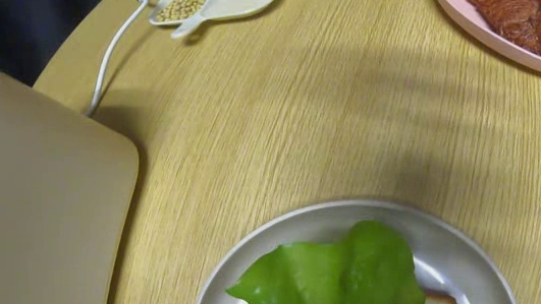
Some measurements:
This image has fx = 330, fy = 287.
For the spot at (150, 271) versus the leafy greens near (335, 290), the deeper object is the spot at (150, 271).
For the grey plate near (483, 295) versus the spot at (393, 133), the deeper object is the spot at (393, 133).
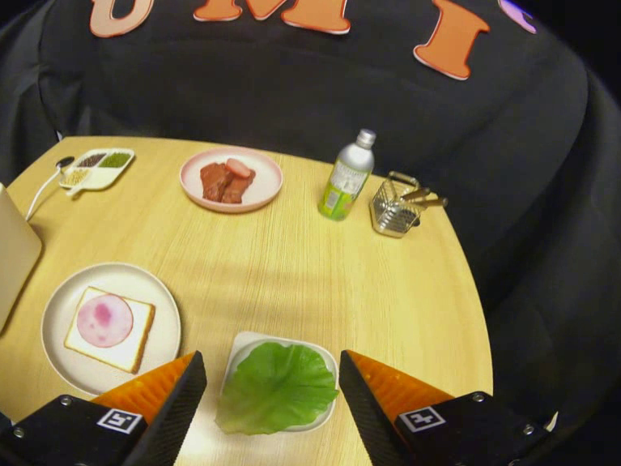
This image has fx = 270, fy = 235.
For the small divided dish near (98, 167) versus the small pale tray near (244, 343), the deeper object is the small divided dish.
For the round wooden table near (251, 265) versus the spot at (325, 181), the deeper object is the spot at (325, 181).
